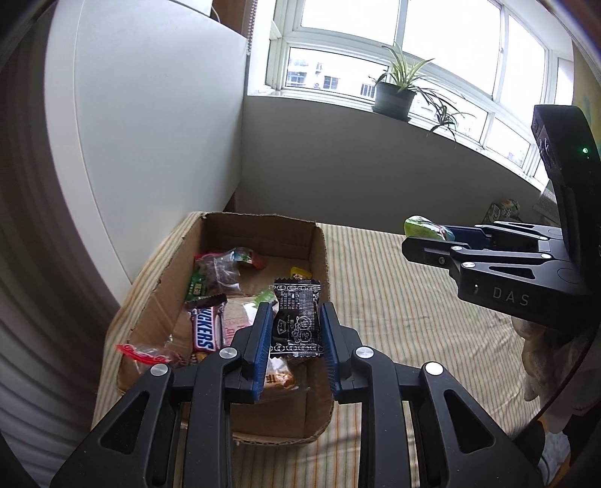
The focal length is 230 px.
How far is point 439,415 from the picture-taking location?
0.044 m

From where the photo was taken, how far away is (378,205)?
0.839 meters

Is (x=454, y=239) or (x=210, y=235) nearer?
(x=454, y=239)

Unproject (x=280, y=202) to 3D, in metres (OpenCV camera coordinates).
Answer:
(-0.061, -0.175, 0.853)

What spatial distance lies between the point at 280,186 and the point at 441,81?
1378 millimetres

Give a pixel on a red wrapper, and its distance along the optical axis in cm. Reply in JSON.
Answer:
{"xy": [141, 351], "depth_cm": 13.9}

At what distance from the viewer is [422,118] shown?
1.223 metres

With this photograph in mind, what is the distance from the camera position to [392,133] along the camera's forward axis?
0.662 m

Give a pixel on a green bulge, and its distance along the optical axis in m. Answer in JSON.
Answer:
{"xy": [425, 227], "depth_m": 0.155}

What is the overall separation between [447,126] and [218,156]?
647 mm

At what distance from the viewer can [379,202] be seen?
0.832 meters

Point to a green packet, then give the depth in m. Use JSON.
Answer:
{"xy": [197, 289], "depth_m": 0.263}

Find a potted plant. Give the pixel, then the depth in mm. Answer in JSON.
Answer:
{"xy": [394, 98], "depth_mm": 591}

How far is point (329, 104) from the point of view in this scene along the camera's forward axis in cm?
62.1

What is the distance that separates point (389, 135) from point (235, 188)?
0.560m

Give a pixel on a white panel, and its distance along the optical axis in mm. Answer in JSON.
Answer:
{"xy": [150, 131], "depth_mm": 236}

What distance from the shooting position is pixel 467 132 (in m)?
1.240

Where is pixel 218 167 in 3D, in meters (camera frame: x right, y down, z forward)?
(-0.202, -0.214, 0.553)

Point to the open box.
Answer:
[319, 255]

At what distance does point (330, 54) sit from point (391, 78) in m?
0.798

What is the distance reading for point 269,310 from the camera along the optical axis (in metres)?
0.110

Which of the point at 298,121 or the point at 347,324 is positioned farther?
the point at 298,121

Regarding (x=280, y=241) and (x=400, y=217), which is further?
(x=400, y=217)
